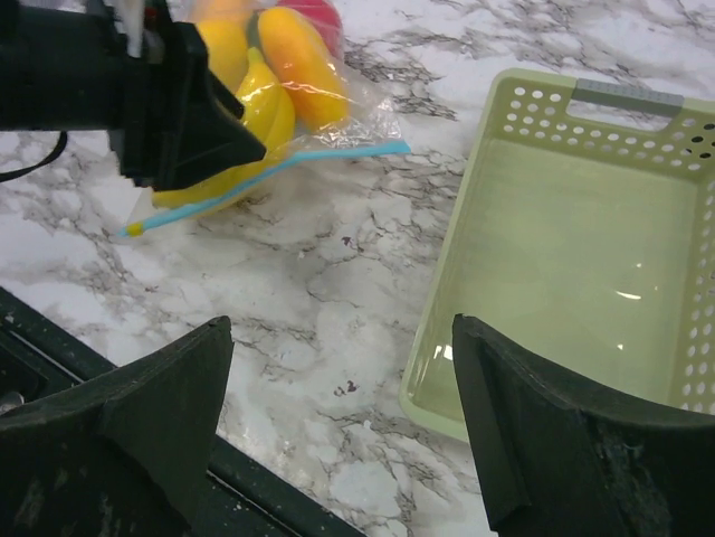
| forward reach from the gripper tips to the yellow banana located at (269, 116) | 24.2 cm. |
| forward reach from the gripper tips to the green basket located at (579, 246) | 18.8 cm. |
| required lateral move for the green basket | Right. |
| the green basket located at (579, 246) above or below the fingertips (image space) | Above. |
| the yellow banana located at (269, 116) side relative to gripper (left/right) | Left. |
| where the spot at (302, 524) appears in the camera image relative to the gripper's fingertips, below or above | Below. |
